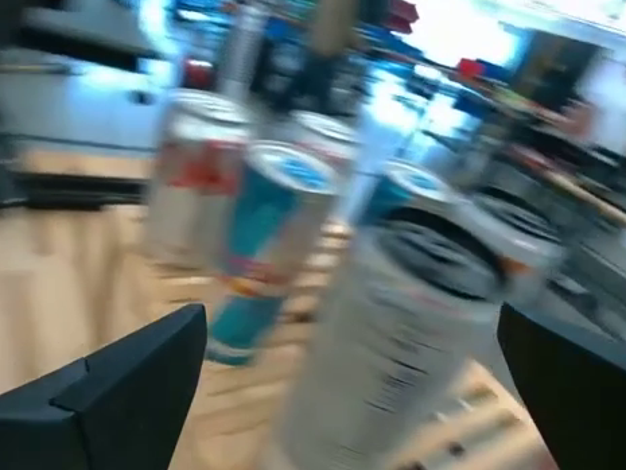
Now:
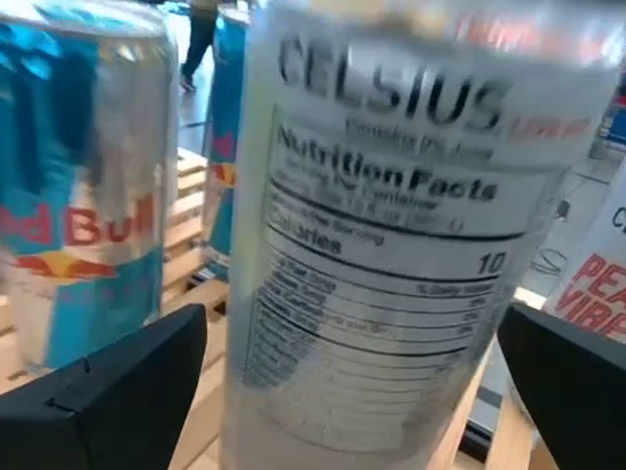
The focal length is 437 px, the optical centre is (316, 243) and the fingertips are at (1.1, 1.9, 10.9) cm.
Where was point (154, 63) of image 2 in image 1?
[324, 204]
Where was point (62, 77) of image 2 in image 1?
[278, 200]
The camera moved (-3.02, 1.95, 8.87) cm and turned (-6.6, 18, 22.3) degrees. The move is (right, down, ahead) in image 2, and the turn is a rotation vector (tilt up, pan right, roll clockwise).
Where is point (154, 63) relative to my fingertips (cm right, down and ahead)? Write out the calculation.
Same point in image 1: (324, 204)
Lens distortion: small
Without the rotation = (324, 204) rotated by (6.6, -18, -22.3) degrees = (158, 178)
Parallax in y = 178 − 63 = 115 px
Pixels from centre = 178 − 243 = -65 px
Depth = (focal length × move down − pixels from centre × move ahead) / parallax = (437 × 1.95 − (-65) × 8.87) / 115 = (852.15 − (-576.55)) / 115 = 1428.7 / 115 = 12.4 cm
Right of the camera = (x − centre x) × depth / focal length = (154 − 316) × 12.4 / 437 = -4.6 cm
Down from the camera = (y − centre y) × depth / focal length = (63 − 243) × 12.4 / 437 = -5.1 cm
From the fingertips = (right, down, depth) − fingertips = (-4.6, -5.1, 12.4) − (1.1, 1.9, 10.9) = (-5.7, -7.0, 1.5) cm
Would closing now pinch that exact spot? no
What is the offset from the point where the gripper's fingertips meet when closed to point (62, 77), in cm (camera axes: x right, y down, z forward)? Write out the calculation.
Same point in image 1: (278, 200)
Lens distortion: small
Without the rotation = (278, 200) rotated by (6.6, -18, -22.3) degrees = (106, 191)
Parallax in y = 191 − 77 = 114 px
Pixels from centre = 191 − 243 = -52 px
Depth = (focal length × move down − pixels from centre × move ahead) / parallax = (437 × 1.95 − (-52) × 8.87) / 114 = (852.15 − (-461.24)) / 114 = 1313.39 / 114 = 11.5 cm
Right of the camera = (x − centre x) × depth / focal length = (62 − 316) × 11.5 / 437 = -6.7 cm
Down from the camera = (y − centre y) × depth / focal length = (77 − 243) × 11.5 / 437 = -4.4 cm
From the fingertips = (right, down, depth) − fingertips = (-6.7, -4.4, 11.5) − (1.1, 1.9, 10.9) = (-7.8, -6.3, 0.6) cm
Would closing now pinch that exact spot? no
